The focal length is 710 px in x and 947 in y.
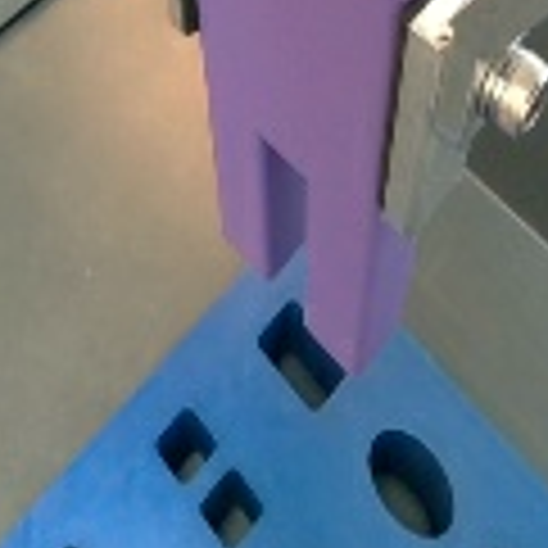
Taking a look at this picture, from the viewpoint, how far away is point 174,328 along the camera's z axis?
423 mm

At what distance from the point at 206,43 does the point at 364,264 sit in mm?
50

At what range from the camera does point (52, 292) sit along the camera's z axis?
1.417 feet

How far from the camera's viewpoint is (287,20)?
0.416 feet

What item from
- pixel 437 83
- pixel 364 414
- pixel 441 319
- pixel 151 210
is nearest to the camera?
pixel 437 83

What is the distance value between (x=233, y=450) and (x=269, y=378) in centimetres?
3.4

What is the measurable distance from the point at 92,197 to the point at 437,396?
0.785 ft

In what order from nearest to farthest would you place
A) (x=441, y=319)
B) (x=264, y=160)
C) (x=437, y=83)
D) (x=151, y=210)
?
(x=437, y=83) < (x=264, y=160) < (x=441, y=319) < (x=151, y=210)

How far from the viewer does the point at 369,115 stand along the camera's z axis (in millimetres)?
123

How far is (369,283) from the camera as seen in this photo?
15.6 centimetres

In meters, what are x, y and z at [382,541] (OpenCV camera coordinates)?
(0.050, 0.092, 0.329)

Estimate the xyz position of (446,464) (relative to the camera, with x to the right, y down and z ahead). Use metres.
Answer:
(0.082, 0.068, 0.342)

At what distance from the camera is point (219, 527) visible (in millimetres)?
372

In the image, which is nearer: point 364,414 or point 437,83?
point 437,83

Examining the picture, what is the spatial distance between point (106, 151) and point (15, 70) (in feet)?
0.296

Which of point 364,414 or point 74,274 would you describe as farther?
point 74,274

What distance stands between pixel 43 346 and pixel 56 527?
111mm

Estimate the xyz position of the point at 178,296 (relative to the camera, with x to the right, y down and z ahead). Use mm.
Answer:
(-58, 10, 431)

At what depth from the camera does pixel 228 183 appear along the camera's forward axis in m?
0.182

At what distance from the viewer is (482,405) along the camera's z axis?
407mm

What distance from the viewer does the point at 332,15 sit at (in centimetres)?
11.7

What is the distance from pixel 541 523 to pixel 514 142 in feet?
0.587

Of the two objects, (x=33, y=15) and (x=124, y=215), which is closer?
(x=124, y=215)
